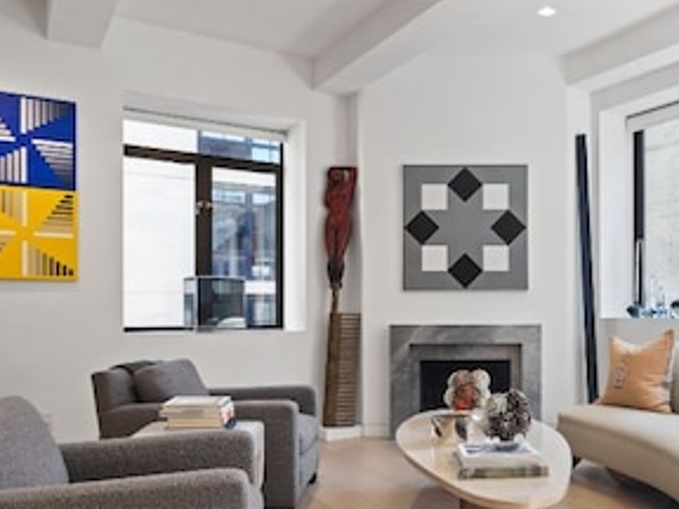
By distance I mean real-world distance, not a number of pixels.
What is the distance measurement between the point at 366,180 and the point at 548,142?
1476mm

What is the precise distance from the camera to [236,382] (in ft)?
18.2

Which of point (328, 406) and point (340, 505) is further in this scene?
point (328, 406)

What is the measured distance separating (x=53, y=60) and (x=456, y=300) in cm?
321

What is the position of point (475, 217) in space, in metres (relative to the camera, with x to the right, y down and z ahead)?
(1.10, -0.28, 5.63)

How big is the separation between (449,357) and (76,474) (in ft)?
11.6

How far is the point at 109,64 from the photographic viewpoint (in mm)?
5362

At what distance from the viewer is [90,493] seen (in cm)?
189

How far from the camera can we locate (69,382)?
4.99 metres

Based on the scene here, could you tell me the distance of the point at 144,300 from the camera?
566cm

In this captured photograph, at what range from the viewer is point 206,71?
18.6ft

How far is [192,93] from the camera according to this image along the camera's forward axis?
562 cm

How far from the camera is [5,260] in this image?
16.0ft

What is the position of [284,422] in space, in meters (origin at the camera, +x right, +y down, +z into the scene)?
(-0.25, 0.80, 3.39)

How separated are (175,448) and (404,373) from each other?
3202 millimetres

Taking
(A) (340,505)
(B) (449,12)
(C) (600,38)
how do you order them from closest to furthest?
(A) (340,505) < (B) (449,12) < (C) (600,38)

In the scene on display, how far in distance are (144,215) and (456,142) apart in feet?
8.03

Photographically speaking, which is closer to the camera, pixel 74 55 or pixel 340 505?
pixel 340 505

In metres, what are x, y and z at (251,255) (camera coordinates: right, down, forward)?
(-0.68, 0.03, 6.06)

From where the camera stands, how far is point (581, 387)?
5518 mm

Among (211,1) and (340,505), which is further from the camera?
(211,1)

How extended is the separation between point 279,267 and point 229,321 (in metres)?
0.62

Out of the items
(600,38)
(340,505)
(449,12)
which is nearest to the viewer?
(340,505)
